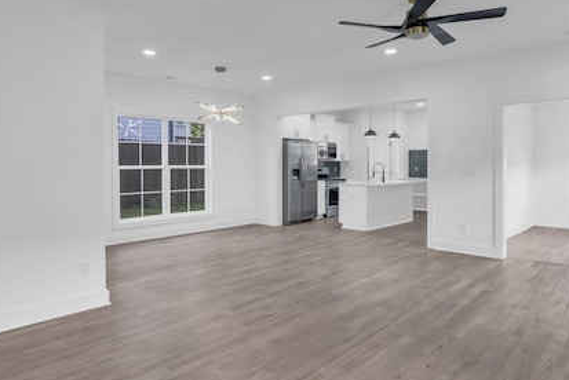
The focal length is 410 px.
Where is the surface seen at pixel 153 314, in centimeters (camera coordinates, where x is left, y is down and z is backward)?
(115, 109, -370)

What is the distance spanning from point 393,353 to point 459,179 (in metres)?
3.69

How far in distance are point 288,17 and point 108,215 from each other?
4541 mm

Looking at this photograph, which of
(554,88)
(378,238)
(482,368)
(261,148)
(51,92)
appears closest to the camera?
(482,368)

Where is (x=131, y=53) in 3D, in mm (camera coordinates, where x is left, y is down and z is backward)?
(2071, -1870, -5488)

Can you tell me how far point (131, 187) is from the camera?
7.17 metres

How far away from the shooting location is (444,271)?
4930mm

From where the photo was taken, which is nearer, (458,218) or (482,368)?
(482,368)

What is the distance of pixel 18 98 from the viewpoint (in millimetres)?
3327

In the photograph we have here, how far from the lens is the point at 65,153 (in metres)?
3.58

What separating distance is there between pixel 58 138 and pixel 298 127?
6.05 m

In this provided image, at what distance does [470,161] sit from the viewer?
571 cm

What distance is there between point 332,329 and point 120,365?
1557 millimetres

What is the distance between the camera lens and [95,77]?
3.71 metres

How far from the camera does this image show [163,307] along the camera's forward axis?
387cm

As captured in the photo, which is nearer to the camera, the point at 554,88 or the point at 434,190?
the point at 554,88

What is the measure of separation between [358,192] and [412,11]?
16.1 feet

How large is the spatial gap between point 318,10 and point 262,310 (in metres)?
2.94

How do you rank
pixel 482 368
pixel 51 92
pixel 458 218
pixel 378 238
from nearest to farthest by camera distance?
1. pixel 482 368
2. pixel 51 92
3. pixel 458 218
4. pixel 378 238

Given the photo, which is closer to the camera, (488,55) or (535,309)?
(535,309)

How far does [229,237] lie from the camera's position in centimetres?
741

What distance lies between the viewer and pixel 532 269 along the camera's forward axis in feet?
16.5

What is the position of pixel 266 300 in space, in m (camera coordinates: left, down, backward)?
(0.17, 1.07, -4.02)
